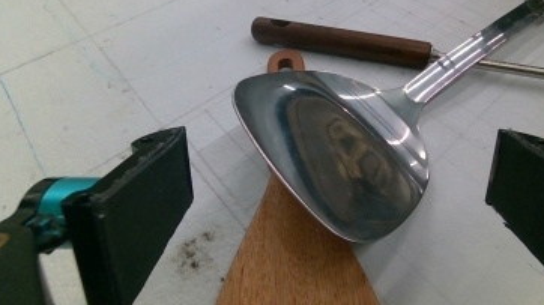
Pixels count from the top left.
Prompt: To make 'the handle at (365, 45) is ___ the camera than the wooden spatula at (296, 266)' false, which would you put in the blank, closer to or farther from?
Response: closer to

Prompt: If this photo were printed on thin paper, held up to a light and viewed from the back, on which side would the handle at (365, 45) be: left or right?
Response: left

Prompt: If they were exactly equal in size, which would fill less of the frame: the wooden spatula at (296, 266) or the handle at (365, 45)?
Response: the handle

